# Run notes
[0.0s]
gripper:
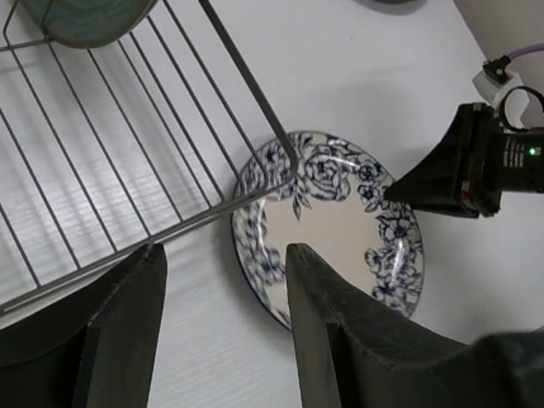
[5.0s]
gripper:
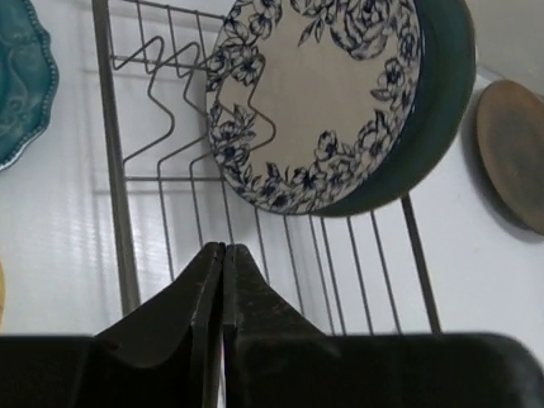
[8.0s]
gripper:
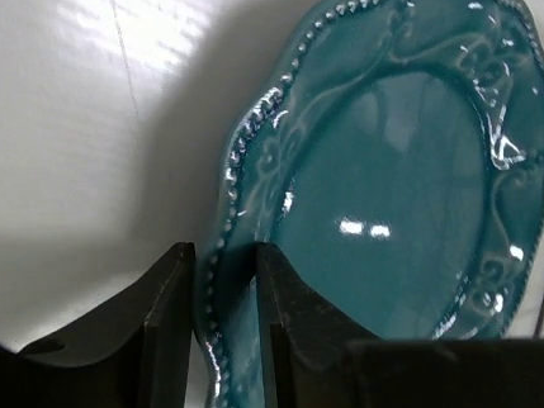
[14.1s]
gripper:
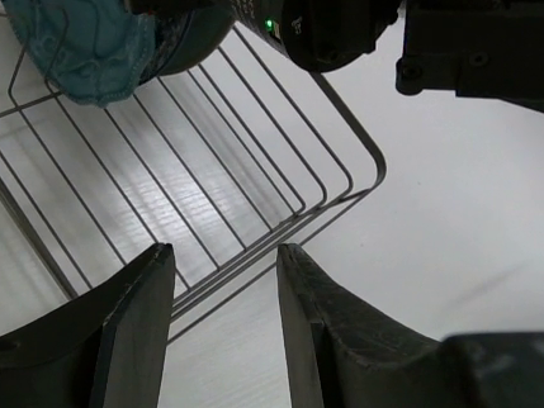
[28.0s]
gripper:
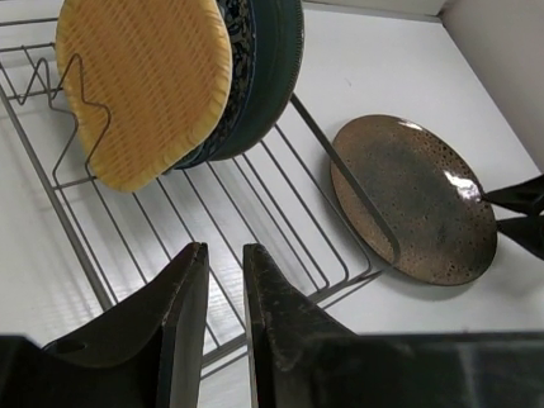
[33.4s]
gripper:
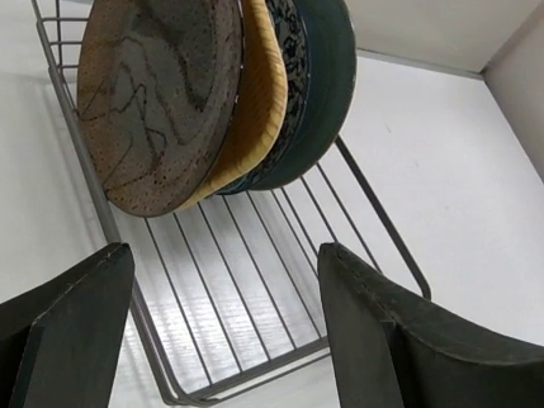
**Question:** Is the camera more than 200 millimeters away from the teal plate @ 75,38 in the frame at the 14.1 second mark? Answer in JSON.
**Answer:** {"result": true}

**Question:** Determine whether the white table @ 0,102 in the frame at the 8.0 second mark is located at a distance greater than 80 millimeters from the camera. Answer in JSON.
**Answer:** {"result": true}

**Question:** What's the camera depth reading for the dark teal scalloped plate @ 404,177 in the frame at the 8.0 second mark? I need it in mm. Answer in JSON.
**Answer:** {"result_mm": 192}

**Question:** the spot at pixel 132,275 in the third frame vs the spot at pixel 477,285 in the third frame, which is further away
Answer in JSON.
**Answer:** {"result": "spot at pixel 477,285 in the third frame"}

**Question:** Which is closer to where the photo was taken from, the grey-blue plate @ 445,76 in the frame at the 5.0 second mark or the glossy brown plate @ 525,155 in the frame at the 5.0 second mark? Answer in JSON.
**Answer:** {"result": "grey-blue plate"}

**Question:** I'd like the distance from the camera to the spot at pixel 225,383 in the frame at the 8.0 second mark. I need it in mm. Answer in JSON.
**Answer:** {"result_mm": 144}

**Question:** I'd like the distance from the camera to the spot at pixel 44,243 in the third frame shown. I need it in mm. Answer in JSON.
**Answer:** {"result_mm": 125}

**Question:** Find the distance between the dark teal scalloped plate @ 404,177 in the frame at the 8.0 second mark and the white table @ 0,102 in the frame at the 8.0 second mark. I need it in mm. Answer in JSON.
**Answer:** {"result_mm": 140}

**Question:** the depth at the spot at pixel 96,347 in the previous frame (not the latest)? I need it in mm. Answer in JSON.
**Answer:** {"result_mm": 70}

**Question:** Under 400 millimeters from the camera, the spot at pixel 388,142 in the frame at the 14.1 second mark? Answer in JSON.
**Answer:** {"result": false}

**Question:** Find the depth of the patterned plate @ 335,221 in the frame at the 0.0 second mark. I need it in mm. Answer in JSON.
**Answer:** {"result_mm": 498}

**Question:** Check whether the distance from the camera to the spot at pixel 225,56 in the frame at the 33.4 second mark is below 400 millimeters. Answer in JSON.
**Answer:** {"result": true}

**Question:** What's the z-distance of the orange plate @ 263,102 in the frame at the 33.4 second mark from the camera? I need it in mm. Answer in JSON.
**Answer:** {"result_mm": 367}

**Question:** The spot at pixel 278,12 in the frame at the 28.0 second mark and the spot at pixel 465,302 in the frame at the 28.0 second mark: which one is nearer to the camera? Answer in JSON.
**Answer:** {"result": "spot at pixel 278,12 in the frame at the 28.0 second mark"}

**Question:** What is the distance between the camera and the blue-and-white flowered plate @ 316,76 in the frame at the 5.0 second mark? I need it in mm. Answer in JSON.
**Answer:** {"result_mm": 391}

